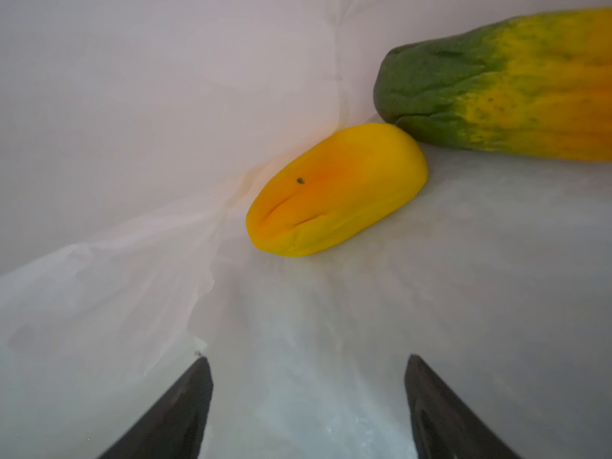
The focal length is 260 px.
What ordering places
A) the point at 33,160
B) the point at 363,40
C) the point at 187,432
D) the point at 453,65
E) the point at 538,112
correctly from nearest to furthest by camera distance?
1. the point at 187,432
2. the point at 538,112
3. the point at 453,65
4. the point at 363,40
5. the point at 33,160

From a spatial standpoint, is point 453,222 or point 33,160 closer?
point 453,222

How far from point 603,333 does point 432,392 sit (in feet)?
0.248

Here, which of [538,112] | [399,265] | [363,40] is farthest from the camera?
[363,40]

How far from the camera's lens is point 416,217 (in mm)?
151

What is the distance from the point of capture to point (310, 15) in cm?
28.0

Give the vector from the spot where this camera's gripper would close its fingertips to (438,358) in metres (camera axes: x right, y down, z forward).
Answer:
(0.066, 0.011, 0.032)

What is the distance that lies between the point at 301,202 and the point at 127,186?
37.6 centimetres

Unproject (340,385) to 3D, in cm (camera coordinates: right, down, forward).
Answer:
(2.1, 8.8, 15.8)

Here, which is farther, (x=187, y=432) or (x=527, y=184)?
(x=527, y=184)

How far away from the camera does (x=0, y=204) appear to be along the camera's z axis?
1.112 ft

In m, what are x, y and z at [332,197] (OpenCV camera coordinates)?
(0.015, -0.018, 0.150)

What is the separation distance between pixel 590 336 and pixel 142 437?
0.150 metres

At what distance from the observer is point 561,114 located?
0.098 metres

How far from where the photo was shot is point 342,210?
0.497 feet

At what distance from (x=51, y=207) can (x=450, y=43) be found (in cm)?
51.0

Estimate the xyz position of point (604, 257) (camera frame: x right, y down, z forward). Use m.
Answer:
(0.115, 0.010, 0.099)

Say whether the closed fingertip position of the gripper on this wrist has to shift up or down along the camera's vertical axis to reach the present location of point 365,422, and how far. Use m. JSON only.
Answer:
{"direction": "down", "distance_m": 0.050}

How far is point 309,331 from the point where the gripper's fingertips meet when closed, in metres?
0.090

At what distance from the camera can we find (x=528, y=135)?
0.108 metres

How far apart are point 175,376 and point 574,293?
1.137 ft

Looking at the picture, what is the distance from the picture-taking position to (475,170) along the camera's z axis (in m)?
0.136

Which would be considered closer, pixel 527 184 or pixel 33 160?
pixel 527 184

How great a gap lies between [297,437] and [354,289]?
9.6 centimetres

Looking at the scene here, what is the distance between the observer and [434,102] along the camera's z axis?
13.1 cm

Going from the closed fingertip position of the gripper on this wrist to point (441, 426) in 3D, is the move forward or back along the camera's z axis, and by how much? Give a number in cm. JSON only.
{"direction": "back", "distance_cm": 2.5}

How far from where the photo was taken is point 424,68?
0.135 meters
